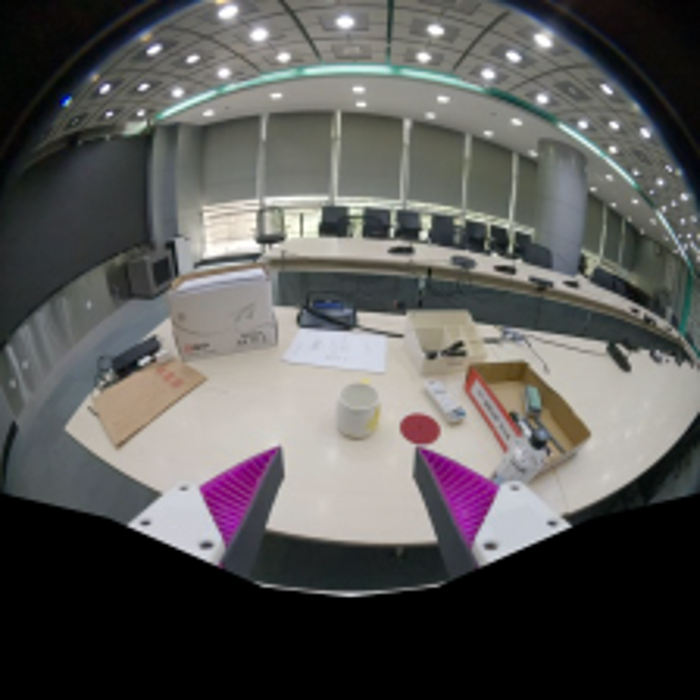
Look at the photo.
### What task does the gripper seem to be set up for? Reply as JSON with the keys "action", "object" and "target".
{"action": "pick and place", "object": "mug", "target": "red disc"}

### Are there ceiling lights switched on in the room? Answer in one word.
Yes

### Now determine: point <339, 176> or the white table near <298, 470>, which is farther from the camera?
Point <339, 176>

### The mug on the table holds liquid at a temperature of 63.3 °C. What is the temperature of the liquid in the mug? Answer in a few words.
63.3 °C

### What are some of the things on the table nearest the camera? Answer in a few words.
Mug, red disc, boxes, paper, bottle, brown envelope

